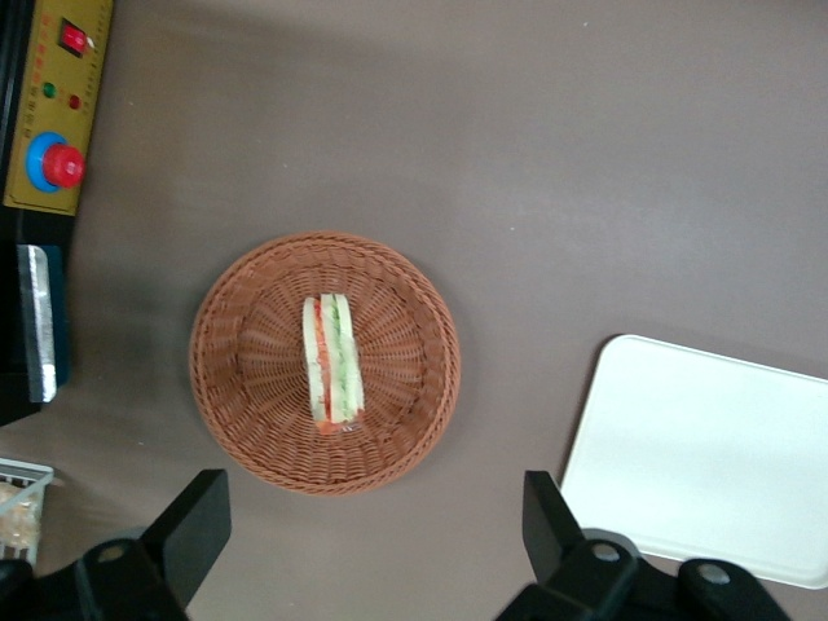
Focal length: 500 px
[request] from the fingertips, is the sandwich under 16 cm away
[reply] no
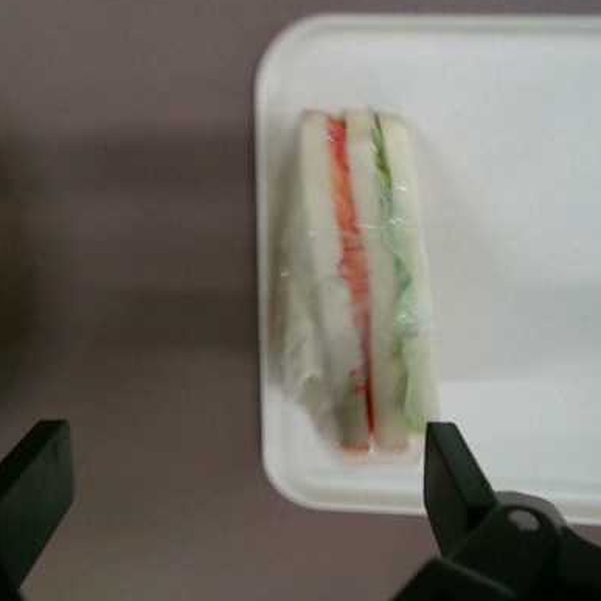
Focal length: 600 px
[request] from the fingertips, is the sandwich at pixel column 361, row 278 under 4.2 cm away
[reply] no
